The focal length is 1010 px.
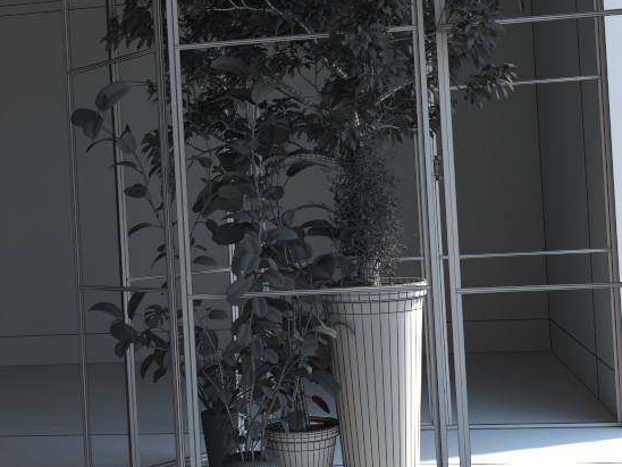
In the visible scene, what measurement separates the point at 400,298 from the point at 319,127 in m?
1.01

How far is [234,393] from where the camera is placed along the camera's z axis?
568 centimetres

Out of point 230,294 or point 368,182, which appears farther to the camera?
point 368,182

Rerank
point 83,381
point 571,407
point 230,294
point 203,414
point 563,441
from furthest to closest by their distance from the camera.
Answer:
1. point 571,407
2. point 563,441
3. point 203,414
4. point 83,381
5. point 230,294

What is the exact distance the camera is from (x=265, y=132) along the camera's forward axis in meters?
5.31

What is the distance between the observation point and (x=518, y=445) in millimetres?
6265

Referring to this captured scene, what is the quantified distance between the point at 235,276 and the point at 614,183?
2.50 m

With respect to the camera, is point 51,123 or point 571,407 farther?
point 51,123

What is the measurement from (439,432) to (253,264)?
108 cm

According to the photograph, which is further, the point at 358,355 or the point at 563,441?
the point at 563,441

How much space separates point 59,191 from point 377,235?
607 centimetres

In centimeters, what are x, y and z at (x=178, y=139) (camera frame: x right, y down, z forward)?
(-59, -42, 446)

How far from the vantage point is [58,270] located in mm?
10578

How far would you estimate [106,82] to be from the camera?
10465mm

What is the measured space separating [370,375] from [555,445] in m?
1.69

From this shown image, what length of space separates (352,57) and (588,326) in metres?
4.04

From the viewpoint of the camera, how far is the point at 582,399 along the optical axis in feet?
25.0

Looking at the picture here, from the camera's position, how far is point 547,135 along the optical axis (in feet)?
31.0

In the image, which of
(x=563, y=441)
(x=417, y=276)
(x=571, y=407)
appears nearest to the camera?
(x=563, y=441)

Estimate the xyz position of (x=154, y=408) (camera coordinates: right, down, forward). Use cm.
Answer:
(-123, 138, 791)

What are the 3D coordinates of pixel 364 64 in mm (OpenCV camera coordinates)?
(239, -754, 4497)

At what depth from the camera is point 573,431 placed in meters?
6.61

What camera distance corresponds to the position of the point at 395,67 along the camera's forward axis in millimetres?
4361
